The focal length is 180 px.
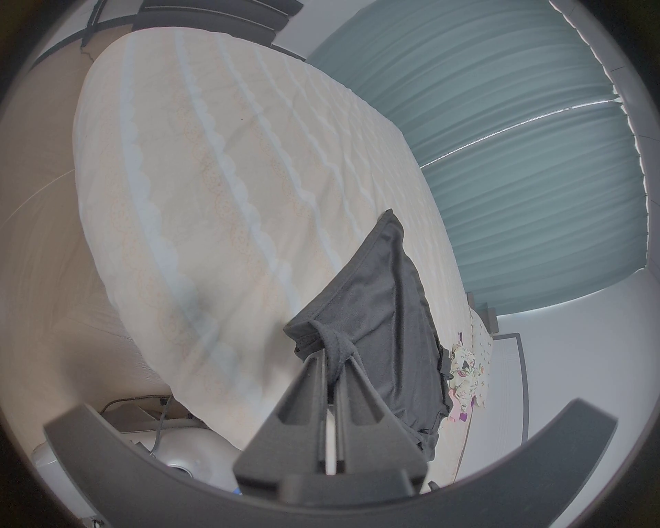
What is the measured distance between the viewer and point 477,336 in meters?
1.046

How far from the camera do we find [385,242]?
0.306m

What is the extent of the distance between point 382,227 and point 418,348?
9.54 inches

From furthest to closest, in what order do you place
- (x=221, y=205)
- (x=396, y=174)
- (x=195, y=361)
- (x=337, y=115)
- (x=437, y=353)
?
1. (x=396, y=174)
2. (x=437, y=353)
3. (x=337, y=115)
4. (x=221, y=205)
5. (x=195, y=361)

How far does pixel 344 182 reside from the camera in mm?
269

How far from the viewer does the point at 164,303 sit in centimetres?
9.0

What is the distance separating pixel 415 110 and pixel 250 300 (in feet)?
5.880

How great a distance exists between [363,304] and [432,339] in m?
0.300

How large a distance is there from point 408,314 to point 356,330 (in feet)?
0.479

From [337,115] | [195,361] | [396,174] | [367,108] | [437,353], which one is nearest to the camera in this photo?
[195,361]

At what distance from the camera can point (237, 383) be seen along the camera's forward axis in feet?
0.354

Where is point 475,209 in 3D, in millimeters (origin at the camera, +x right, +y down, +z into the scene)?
(1242, -462, 1213)

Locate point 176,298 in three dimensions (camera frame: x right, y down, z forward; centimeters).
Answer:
(-10.1, 2.3, 9.5)

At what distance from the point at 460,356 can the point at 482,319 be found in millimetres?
1432

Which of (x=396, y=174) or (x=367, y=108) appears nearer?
(x=396, y=174)

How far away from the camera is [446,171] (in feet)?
3.949

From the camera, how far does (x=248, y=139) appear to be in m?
0.158

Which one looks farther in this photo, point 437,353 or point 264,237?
point 437,353

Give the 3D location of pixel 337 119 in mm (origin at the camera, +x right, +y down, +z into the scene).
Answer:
(20, -323, 331)

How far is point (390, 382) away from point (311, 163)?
12.99 inches

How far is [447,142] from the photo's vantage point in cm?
109.2

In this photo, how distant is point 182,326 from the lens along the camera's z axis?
0.095 m

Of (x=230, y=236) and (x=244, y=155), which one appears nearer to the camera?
(x=230, y=236)
